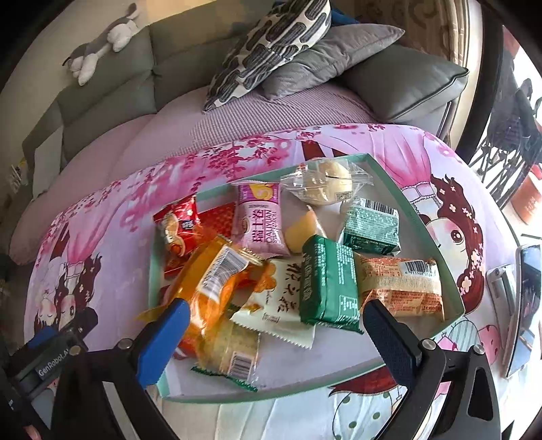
the point at (224, 176) depth value (m) = 0.30
distance from camera to the point at (268, 383) (m) = 0.15
depth diff the point at (420, 253) - the point at (443, 263) (m) = 0.03
the point at (166, 184)/the point at (171, 119) closer to camera = point at (166, 184)
